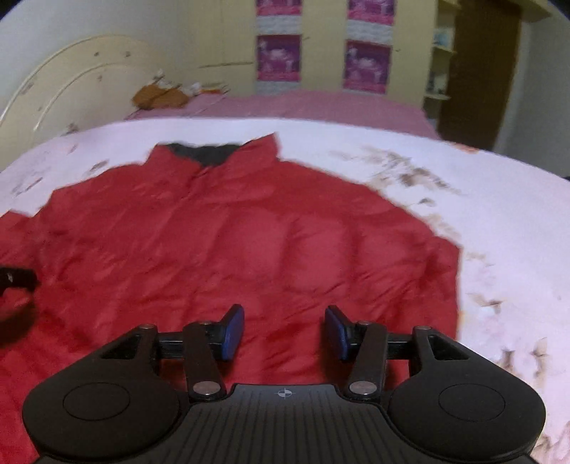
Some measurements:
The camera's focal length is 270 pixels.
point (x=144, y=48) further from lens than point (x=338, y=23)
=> No
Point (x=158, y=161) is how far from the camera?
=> 0.31 m
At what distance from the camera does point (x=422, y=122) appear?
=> 1.27 m
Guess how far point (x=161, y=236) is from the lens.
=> 0.21 m
